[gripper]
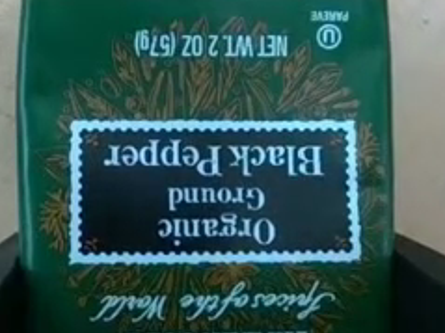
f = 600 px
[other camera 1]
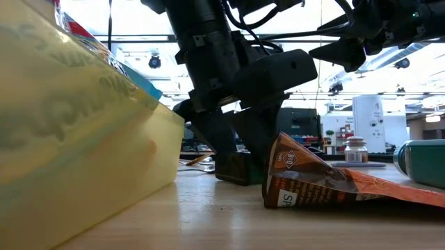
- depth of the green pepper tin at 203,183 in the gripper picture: 86 mm.
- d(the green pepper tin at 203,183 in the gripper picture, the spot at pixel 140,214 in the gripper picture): 10 mm.
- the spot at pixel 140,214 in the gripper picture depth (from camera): 85 mm.
